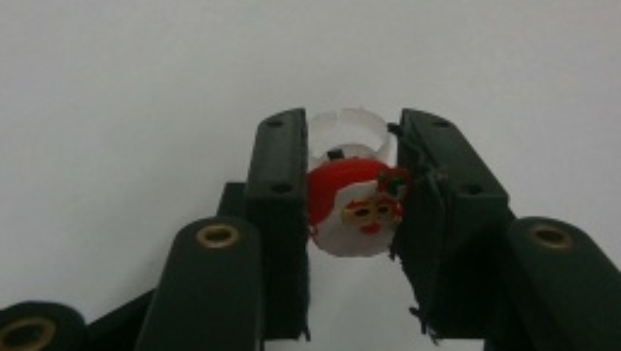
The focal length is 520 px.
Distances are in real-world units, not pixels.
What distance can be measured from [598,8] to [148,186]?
0.573 feet

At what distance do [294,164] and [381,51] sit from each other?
4.33 inches

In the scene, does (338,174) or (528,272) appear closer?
(528,272)

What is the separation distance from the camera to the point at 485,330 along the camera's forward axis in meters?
0.081

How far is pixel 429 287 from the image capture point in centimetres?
8.1

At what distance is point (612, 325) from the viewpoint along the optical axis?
0.188 ft

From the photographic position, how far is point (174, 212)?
0.157 metres

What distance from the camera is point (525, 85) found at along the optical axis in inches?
7.02

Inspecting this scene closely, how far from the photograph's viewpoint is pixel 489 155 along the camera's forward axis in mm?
168

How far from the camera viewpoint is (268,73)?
0.177 metres

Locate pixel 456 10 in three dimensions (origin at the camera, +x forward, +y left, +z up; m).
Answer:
(0.190, -0.054, 0.061)

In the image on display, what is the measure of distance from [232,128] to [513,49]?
0.340 ft

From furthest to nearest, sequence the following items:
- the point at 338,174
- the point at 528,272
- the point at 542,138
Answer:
the point at 542,138 > the point at 338,174 > the point at 528,272

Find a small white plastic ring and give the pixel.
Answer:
[350,198]

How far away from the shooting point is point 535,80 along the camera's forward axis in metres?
0.179

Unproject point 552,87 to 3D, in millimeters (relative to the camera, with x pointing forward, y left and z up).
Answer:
(178, -83, 30)

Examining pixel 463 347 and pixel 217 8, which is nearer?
pixel 463 347

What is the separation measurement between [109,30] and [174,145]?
2.12 inches
